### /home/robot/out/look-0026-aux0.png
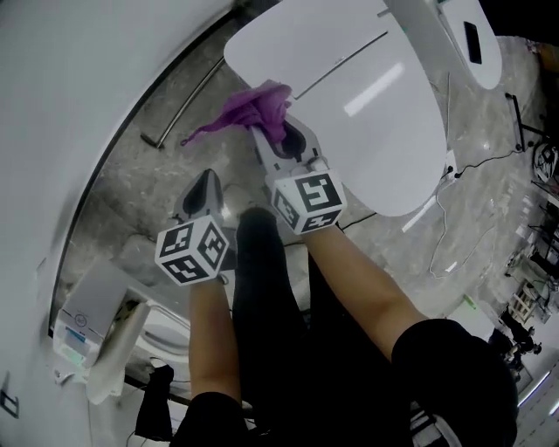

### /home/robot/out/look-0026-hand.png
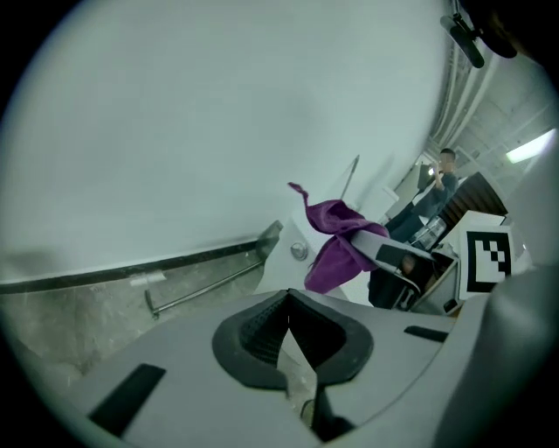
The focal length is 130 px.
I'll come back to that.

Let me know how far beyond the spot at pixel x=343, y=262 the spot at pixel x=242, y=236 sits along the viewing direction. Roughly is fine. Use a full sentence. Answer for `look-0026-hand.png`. Relative to the spot at pixel x=343, y=262, the spot at pixel x=242, y=236 is further back by 508 mm.
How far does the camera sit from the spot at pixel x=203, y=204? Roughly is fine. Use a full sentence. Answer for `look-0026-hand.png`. Measured from the camera, the spot at pixel x=203, y=204 is 414 mm away.
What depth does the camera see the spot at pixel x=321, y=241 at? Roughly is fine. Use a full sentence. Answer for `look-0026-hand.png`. Measured from the camera, the spot at pixel x=321, y=241 is 315 mm away.
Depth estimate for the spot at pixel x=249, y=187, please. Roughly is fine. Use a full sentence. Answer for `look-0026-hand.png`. The spot at pixel x=249, y=187 appears at a camera distance of 489 mm.
